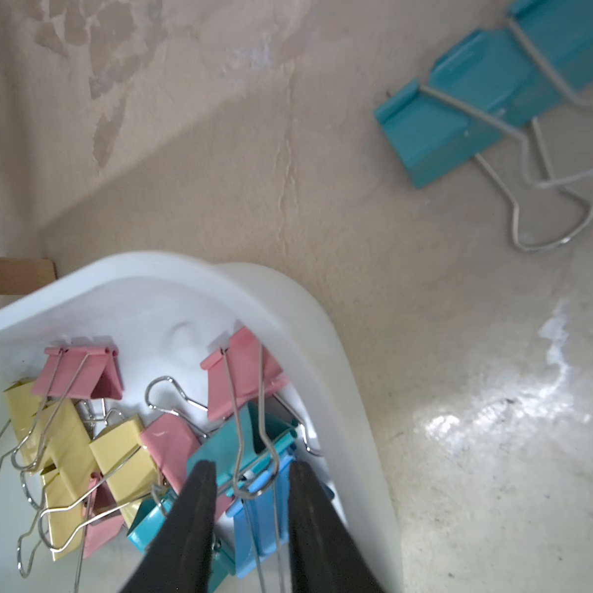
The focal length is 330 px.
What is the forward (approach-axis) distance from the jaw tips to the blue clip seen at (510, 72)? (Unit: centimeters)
~3.4 centimeters
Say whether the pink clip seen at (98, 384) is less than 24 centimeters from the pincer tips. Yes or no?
yes
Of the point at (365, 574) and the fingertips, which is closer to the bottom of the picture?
the point at (365, 574)
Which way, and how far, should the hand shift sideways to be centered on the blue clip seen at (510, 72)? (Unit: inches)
right 2.5 inches
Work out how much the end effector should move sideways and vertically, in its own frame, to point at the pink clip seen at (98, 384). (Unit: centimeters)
left 8.3 centimeters; down 3.1 centimeters
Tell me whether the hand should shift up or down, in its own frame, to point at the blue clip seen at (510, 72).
up
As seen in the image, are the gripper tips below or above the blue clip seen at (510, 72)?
below
